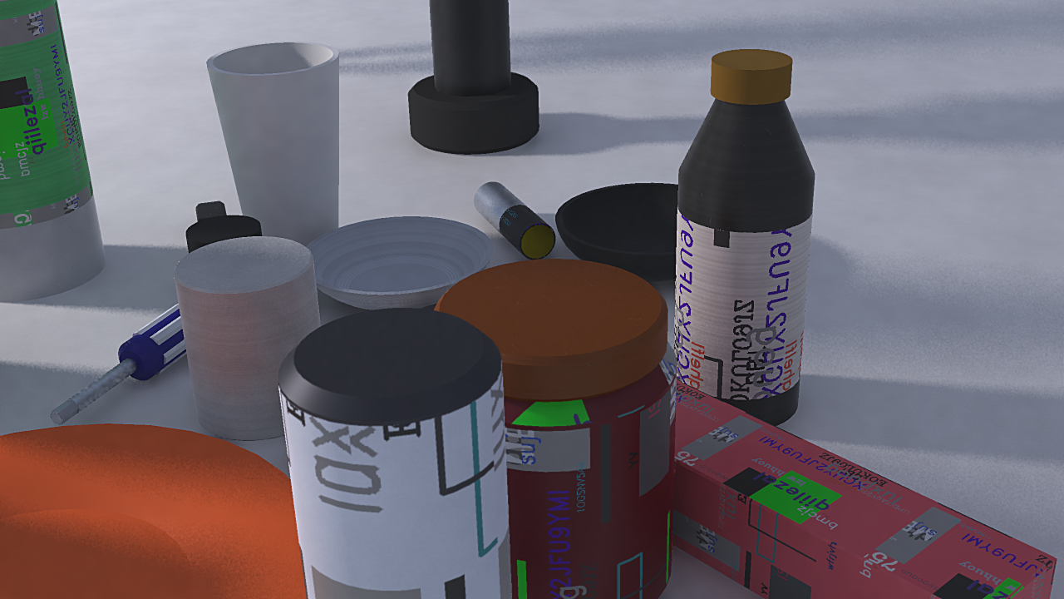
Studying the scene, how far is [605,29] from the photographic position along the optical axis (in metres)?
1.124

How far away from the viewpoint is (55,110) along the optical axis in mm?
625

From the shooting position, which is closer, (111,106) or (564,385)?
(564,385)

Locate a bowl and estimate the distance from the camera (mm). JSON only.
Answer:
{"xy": [397, 260], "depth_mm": 667}

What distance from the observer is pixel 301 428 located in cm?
28.8

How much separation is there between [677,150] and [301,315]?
0.385 metres

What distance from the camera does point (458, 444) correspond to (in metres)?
0.287

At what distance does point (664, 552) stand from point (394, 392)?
6.29 inches

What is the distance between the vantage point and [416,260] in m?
0.667

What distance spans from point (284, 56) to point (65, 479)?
28.3 centimetres

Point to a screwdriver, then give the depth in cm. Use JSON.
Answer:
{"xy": [134, 360], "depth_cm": 55.6}

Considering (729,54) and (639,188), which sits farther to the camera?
(639,188)

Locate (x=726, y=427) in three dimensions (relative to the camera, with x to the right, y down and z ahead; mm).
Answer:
(69, 45, 450)

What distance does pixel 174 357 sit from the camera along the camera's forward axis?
57.3 centimetres

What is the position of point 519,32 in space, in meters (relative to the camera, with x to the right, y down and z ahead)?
(-0.011, -0.236, 1.122)

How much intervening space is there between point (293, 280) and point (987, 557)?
27.3cm

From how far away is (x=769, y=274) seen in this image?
1.590 feet

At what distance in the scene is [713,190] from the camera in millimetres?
475

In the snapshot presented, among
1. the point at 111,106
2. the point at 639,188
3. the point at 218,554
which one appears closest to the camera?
the point at 218,554
